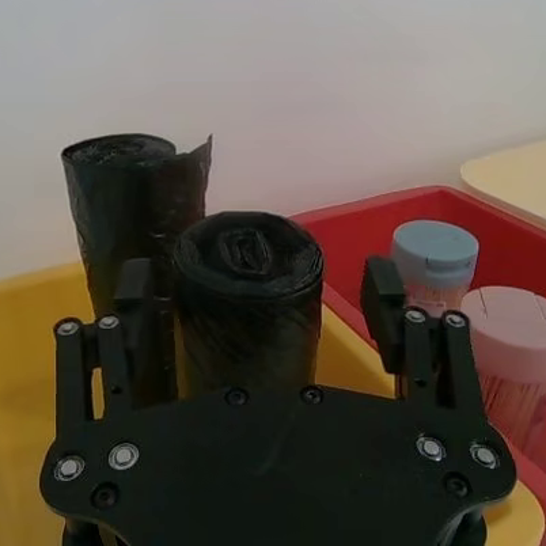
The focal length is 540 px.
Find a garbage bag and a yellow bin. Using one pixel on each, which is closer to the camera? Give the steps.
Garbage bag: at (249, 268), depth ≈ 14.4 cm
Yellow bin: at (2, 332), depth ≈ 30.6 cm
Depths: 14.4 < 30.6
Answer: garbage bag
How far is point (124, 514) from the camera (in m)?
0.09
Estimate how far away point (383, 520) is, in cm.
8.9
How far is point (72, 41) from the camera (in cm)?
32.4
